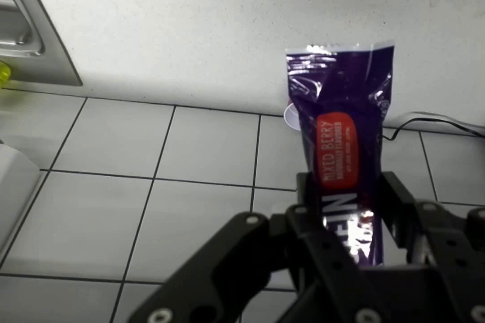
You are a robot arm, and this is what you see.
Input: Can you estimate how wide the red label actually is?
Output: For the red label, the width is 1.9 centimeters.
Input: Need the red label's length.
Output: The longest visible dimension of the red label is 3.6 centimeters.
